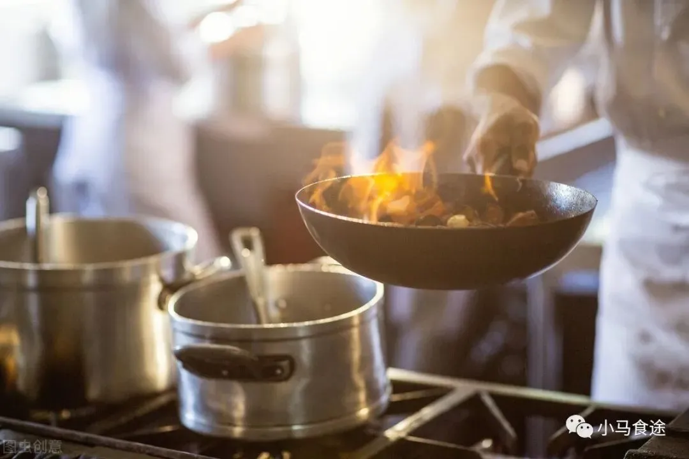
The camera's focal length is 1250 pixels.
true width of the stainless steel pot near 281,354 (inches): 8.7
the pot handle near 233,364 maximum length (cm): 12.5
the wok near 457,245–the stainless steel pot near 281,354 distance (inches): 9.6
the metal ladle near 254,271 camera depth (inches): 58.6
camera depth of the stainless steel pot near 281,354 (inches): 51.5
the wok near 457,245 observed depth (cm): 118.3
